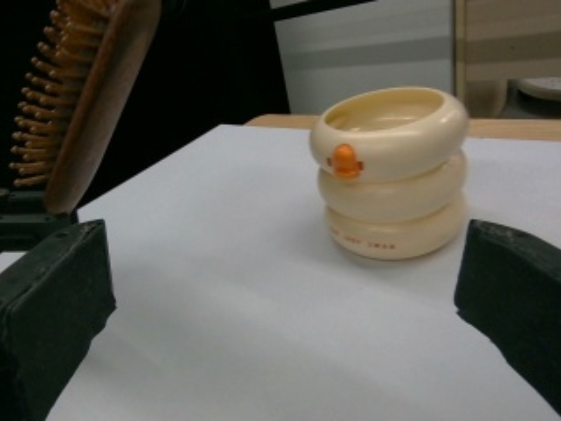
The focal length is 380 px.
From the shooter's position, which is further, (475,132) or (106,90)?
(475,132)

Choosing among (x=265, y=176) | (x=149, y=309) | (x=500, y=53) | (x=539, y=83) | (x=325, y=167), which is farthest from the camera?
(x=539, y=83)

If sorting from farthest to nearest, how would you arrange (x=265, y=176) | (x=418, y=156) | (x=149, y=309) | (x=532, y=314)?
(x=265, y=176), (x=149, y=309), (x=418, y=156), (x=532, y=314)

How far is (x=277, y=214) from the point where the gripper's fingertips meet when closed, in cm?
25.6

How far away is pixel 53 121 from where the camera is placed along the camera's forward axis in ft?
0.563

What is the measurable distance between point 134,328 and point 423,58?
4.638 feet

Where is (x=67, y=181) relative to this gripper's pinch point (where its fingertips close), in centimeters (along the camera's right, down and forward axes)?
(-10.5, -2.1, 6.8)

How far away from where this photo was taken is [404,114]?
0.284 metres

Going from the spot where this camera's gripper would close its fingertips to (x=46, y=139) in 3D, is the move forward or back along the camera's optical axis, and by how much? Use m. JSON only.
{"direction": "forward", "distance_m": 0.062}

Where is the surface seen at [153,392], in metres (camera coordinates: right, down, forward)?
(-0.079, 0.112, 0.229)

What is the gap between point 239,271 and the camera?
1.017 ft

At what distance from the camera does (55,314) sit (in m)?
0.067

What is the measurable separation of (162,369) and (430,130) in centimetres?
22.3

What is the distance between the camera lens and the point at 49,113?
6.68 inches

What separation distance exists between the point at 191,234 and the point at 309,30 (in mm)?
1439

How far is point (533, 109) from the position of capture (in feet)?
5.696

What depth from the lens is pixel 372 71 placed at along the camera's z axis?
1.519 metres

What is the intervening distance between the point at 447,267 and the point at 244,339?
144mm

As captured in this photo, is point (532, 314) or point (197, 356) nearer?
point (532, 314)

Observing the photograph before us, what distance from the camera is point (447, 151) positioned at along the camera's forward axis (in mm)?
241

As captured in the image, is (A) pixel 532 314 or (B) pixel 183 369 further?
(B) pixel 183 369

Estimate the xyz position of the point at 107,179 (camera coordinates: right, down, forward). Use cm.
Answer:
(-65.0, -11.5, 138.1)

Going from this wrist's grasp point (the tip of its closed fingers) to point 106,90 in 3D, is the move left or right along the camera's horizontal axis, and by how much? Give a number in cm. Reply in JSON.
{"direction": "left", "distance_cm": 7.7}

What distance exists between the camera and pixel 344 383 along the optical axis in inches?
8.24

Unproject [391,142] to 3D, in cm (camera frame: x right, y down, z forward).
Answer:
(6.4, -3.9, 22.9)

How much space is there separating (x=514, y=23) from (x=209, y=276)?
4.358 ft

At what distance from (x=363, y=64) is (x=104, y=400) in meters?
1.527
